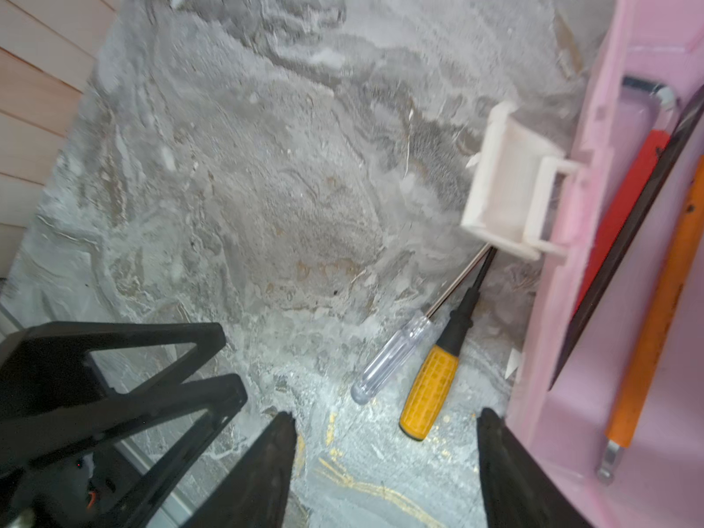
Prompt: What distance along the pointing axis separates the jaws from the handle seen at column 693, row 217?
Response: 3.6 inches.

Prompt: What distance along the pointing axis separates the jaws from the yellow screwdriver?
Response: 2.7 inches.

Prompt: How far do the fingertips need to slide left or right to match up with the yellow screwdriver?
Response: 1.3 inches to the right.

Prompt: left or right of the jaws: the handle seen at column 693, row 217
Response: Right.

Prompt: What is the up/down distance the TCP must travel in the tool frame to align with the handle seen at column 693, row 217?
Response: 1.3 inches up.

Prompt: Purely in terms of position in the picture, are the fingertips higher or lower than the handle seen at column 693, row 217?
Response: Lower.

